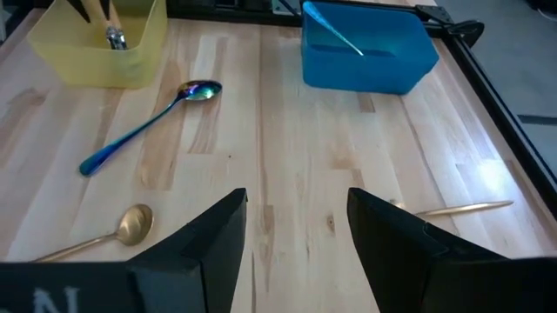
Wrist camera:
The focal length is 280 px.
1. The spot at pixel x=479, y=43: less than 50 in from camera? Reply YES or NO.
NO
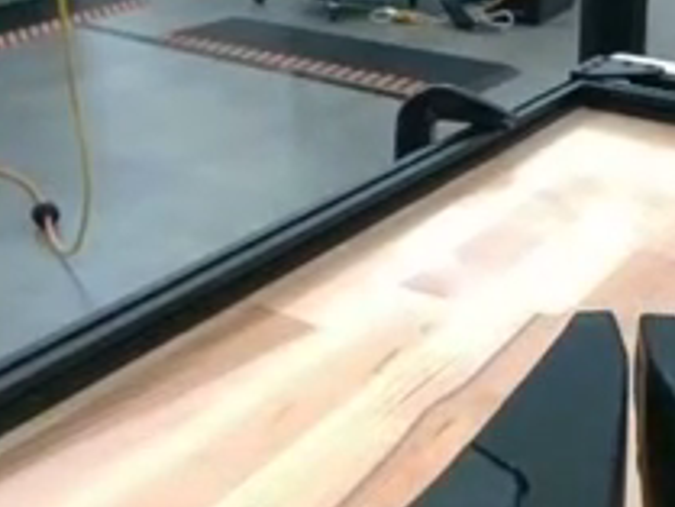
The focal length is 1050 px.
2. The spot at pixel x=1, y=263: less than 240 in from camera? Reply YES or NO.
YES
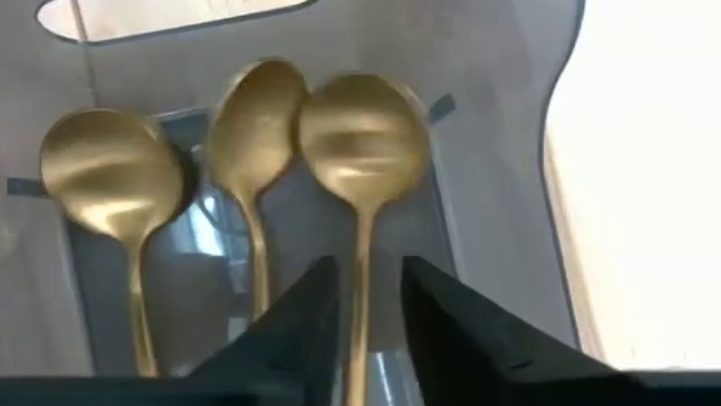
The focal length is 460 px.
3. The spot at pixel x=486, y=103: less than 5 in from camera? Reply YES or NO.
NO
